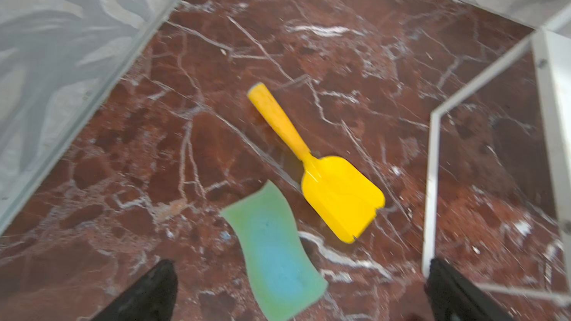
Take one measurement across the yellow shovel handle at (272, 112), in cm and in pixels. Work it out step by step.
Actual span ≈ 10.3 cm
Endpoints: (252, 86), (307, 157)
Span in the image = √((307 - 252)² + (157 - 86)²) = 90 px
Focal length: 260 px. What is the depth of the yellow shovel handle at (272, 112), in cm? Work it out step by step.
Depth = focal length × actual span / span in the image = 260 × 10.3 / 90 = 29.8 cm
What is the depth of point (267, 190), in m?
0.27
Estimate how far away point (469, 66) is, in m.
0.43
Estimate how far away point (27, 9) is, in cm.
26.7
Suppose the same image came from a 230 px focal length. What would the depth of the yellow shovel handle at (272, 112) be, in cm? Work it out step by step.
Depth = focal length × actual span / span in the image = 230 × 10.3 / 90 = 26.3 cm
